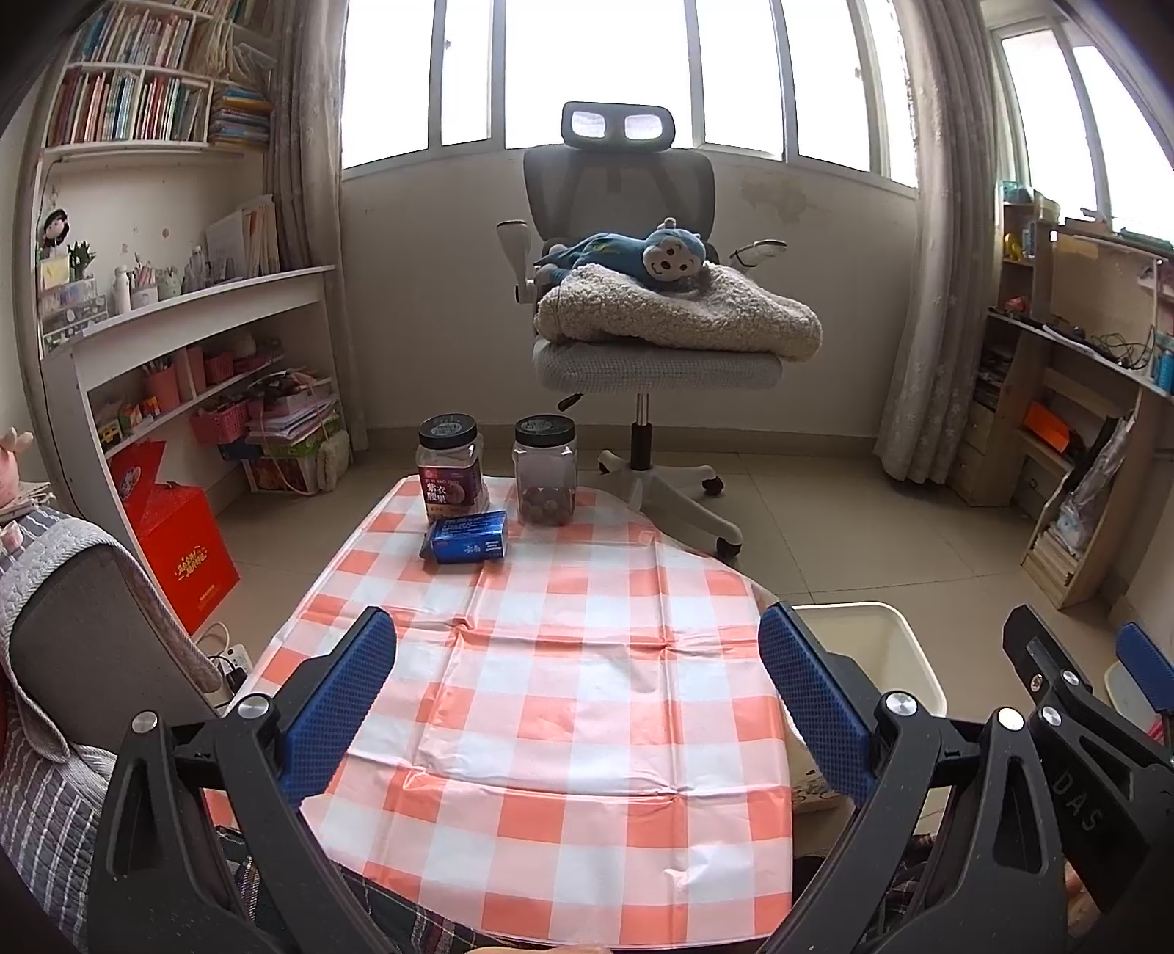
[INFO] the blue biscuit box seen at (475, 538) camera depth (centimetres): 63.4
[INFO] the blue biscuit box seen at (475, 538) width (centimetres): 6.7
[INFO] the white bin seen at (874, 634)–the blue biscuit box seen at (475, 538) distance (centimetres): 60.5
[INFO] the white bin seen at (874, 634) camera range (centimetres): 53.1
